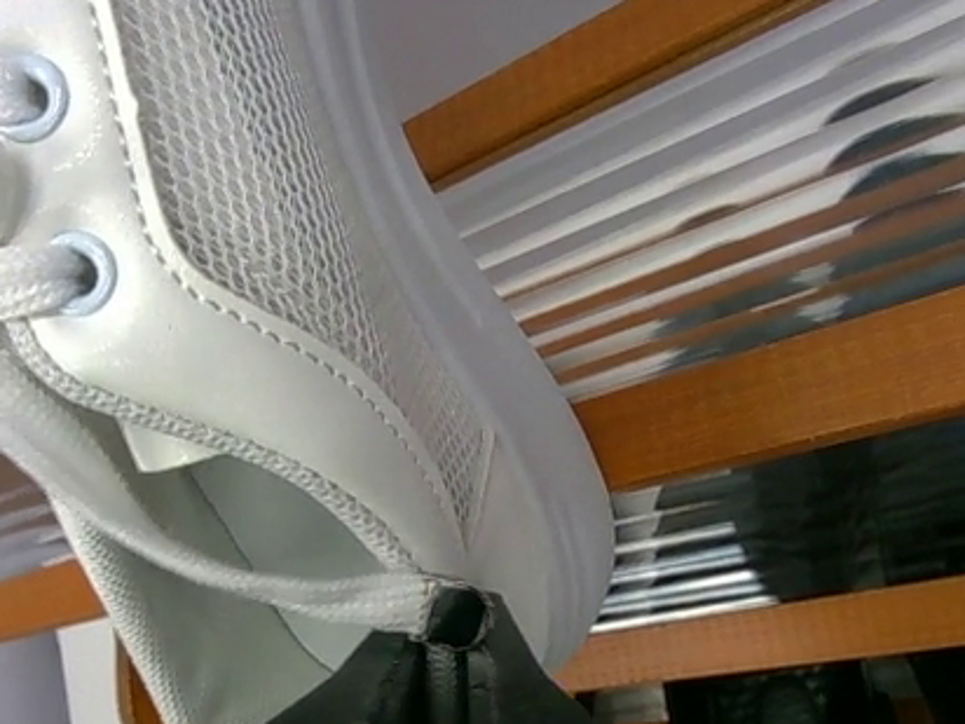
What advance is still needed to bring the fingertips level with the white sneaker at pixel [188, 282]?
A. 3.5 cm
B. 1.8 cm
B
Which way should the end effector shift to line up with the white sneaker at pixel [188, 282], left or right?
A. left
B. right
A
